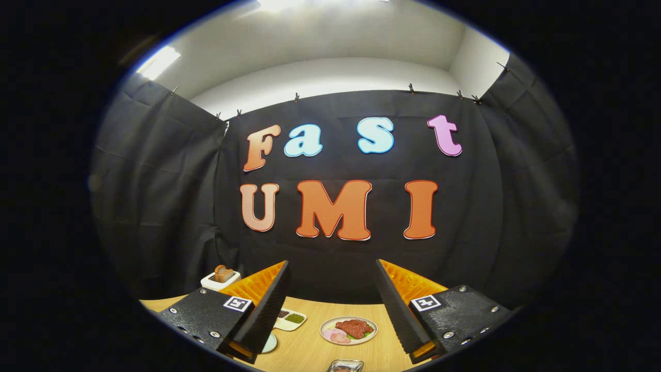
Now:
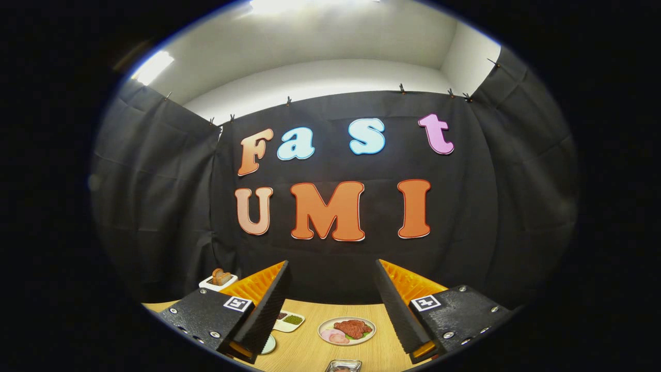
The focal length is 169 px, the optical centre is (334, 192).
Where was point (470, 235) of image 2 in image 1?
[474, 238]
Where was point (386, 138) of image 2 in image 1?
[395, 138]
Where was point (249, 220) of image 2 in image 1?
[253, 216]
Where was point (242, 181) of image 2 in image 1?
[248, 177]
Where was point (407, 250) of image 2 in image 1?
[412, 250]
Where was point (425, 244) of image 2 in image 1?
[430, 245]
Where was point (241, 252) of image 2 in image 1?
[245, 249]
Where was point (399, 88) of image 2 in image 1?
[409, 87]
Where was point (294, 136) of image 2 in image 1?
[302, 133]
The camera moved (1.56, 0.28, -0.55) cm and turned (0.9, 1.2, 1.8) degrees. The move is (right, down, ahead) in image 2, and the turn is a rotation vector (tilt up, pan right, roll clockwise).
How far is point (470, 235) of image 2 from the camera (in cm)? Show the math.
Same point in image 1: (474, 238)
Lens distortion: too large to triangulate
Depth by eye ≈ 60.9 cm
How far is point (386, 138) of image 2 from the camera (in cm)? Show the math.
Same point in image 1: (395, 138)
Lens distortion: too large to triangulate
Depth by eye ≈ 76.6 cm
